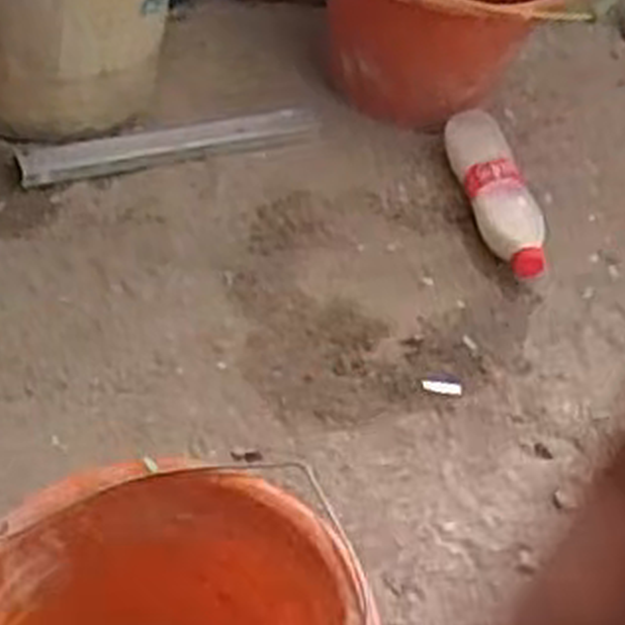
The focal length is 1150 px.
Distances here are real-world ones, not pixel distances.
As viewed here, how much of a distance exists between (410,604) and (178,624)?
7.65 inches

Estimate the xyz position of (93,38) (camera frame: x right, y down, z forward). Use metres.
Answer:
(-0.232, -0.291, 1.192)

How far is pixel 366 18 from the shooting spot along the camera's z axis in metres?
1.321

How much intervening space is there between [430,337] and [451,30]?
13.34 inches

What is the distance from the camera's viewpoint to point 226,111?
4.279 feet

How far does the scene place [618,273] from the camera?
123.4cm

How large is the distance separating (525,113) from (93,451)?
75.9 centimetres

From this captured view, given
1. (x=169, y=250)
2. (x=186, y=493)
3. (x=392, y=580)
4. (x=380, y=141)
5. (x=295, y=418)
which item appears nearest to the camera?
(x=186, y=493)

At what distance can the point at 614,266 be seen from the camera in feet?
4.082

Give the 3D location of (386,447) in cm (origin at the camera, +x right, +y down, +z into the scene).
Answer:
(6.3, 11.6, 101.8)

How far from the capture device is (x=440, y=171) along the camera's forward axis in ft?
4.367

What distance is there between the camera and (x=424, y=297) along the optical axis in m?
1.162

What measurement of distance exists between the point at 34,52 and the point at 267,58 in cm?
36.9

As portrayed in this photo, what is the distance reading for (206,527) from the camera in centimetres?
77.2

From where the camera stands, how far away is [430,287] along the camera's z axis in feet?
3.858

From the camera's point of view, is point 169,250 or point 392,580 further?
point 169,250

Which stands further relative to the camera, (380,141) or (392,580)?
(380,141)

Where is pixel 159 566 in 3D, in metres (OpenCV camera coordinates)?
(-0.103, 0.168, 0.776)

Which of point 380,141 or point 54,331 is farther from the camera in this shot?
point 380,141

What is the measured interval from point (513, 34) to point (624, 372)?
0.385 m

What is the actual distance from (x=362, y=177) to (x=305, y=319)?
0.820 ft

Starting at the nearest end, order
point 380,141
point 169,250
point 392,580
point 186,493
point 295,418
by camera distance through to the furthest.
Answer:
point 186,493 < point 392,580 < point 295,418 < point 169,250 < point 380,141

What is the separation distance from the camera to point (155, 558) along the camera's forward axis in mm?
772
